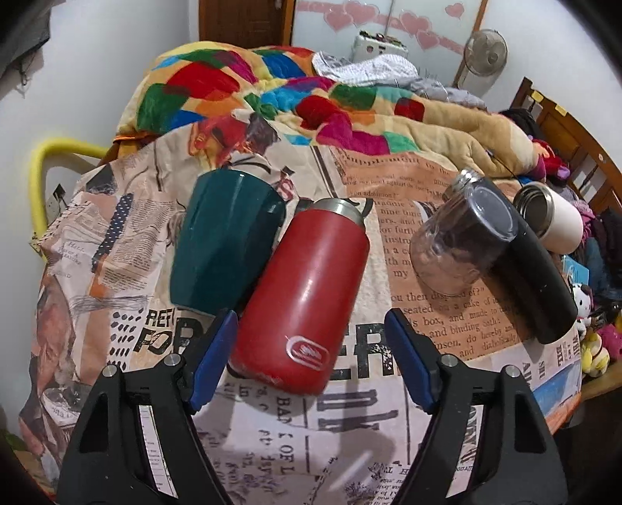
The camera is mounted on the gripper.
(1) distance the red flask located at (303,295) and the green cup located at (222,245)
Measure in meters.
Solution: 0.054 m
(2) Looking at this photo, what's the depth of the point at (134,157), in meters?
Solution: 0.384 m
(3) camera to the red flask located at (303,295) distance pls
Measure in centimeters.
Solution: 11.7 cm
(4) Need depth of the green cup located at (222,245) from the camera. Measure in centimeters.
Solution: 12.7 cm
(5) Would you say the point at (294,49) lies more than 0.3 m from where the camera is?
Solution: yes
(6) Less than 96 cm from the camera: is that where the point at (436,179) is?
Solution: yes
